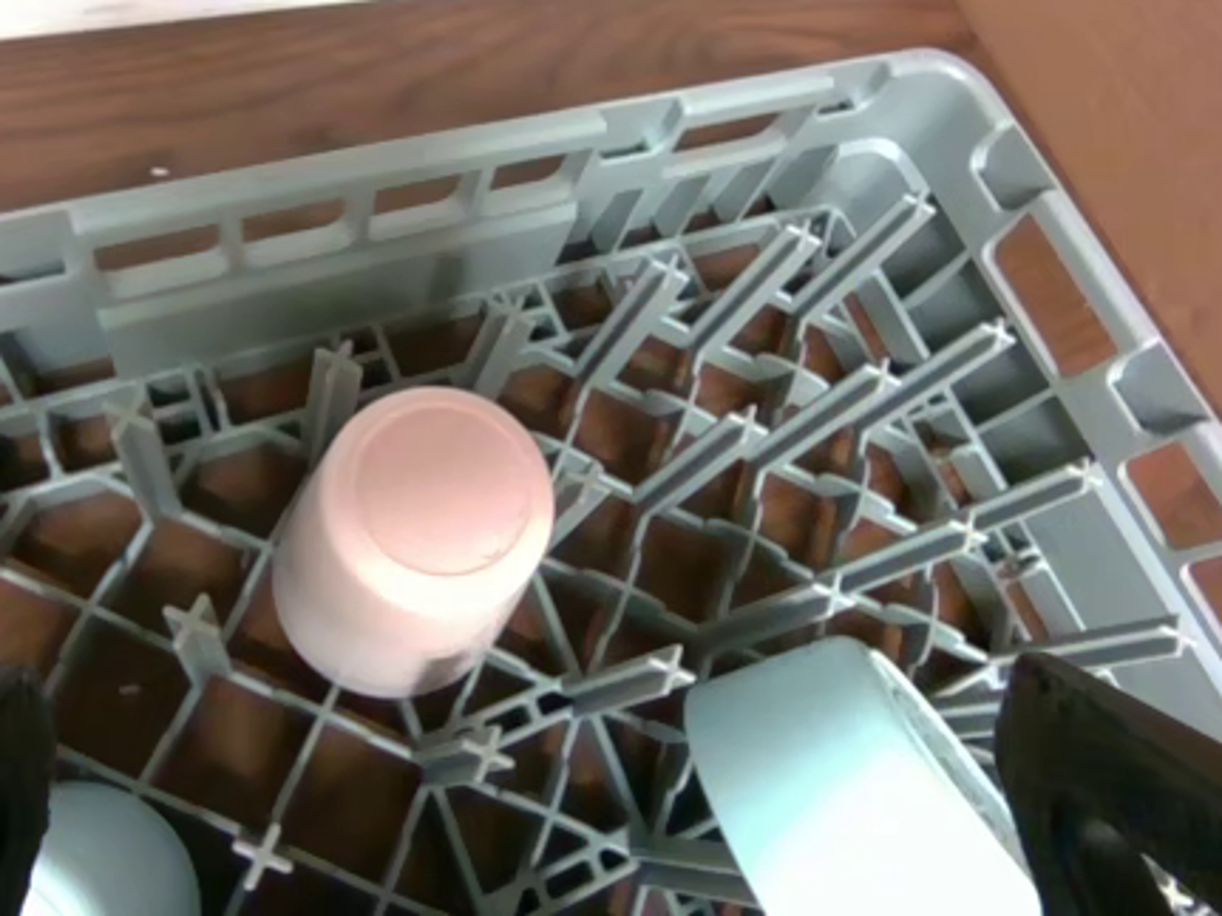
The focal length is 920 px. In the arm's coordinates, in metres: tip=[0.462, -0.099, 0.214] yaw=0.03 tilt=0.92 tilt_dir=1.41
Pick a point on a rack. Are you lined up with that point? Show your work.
Rack: at (480, 171)
Spot straight below the gripper: (365, 818)
Gap right in the picture ≈ 0.013 m
Gap up in the picture ≈ 0.181 m
Picture right, in the arm's axes = (cos(yaw), sin(yaw)) = (cos(0.03), sin(0.03)) = (1.000, 0.030)
Picture up, in the arm's axes = (-sin(yaw), cos(yaw)) = (-0.030, 1.000)
Move = gap right × picture right + gap up × picture up = 0.013 × (1.000, 0.030) + 0.181 × (-0.030, 1.000) = (0.008, 0.181) m
Target = tip + move = (0.462, -0.099) + (0.008, 0.181) = (0.470, 0.082) m
Length of the move = √(0.008² + 0.181²) = 0.181 m
Lined up (within 0.02 m)? 0.181 ≥ 0.02, so no
